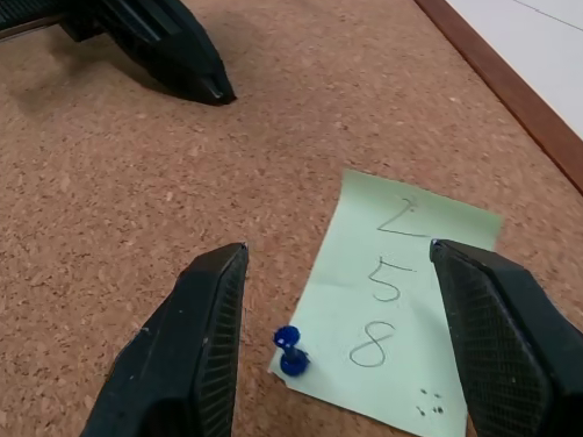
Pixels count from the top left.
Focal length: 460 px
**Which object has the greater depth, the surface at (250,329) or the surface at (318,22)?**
The surface at (318,22)

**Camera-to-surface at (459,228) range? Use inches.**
6.1 inches

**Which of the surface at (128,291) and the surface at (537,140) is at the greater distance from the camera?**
The surface at (537,140)

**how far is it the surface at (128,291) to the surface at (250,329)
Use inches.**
1.5 inches

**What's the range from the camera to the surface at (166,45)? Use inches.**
7.4 inches

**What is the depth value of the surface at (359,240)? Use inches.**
6.0 inches

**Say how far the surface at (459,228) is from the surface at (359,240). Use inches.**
1.4 inches

